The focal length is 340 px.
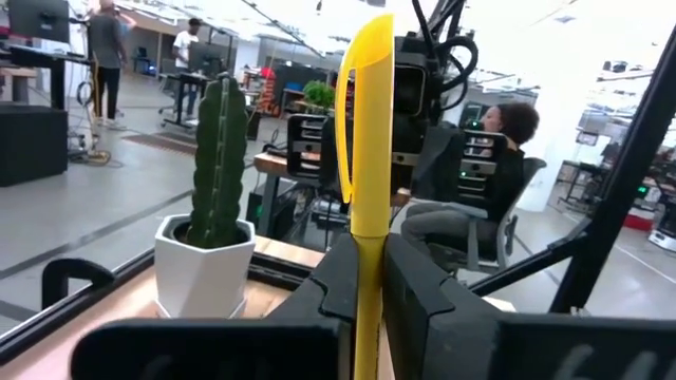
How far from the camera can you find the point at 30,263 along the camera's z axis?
1887 mm

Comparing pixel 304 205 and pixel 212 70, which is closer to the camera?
pixel 304 205

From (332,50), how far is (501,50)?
7.630ft

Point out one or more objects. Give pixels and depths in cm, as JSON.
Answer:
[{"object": "yellow pen", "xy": [369, 137], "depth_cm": 9.9}]

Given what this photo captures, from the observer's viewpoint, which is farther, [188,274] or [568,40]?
[568,40]

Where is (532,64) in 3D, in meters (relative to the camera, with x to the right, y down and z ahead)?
(2.538, -1.684, 4.464)

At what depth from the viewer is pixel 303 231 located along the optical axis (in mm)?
2673

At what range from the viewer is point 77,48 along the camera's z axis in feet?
12.134

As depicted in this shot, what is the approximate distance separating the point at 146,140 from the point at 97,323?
16.656 feet

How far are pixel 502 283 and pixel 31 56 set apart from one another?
14.499ft

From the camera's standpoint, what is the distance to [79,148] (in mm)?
3535

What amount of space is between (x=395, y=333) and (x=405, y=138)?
22.6cm

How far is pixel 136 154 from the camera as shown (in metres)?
4.177

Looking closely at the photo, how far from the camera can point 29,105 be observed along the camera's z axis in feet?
9.594

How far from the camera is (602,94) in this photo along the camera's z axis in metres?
4.510

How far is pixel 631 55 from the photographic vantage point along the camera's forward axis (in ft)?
13.512

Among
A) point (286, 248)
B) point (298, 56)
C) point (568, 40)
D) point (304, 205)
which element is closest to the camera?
point (286, 248)

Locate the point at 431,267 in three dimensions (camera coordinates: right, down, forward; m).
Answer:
(0.021, 0.017, 0.080)
